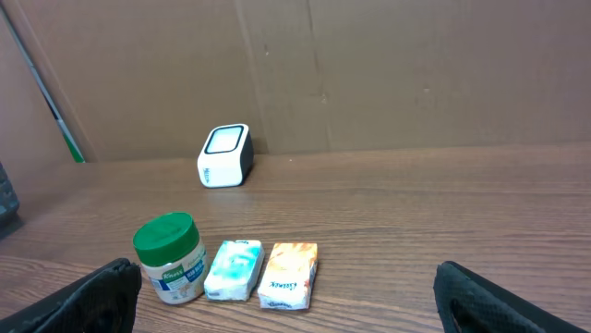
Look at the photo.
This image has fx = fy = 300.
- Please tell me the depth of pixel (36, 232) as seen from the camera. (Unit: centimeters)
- I'd estimate 56.0 centimeters.
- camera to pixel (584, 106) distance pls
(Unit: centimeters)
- Maybe 48.2 centimeters.
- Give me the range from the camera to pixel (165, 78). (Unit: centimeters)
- 71.3 centimeters, roughly.
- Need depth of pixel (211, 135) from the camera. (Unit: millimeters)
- That's 631 millimeters.
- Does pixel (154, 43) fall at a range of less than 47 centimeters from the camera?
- no
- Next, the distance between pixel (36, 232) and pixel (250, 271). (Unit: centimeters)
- Just about 49.4 centimeters.
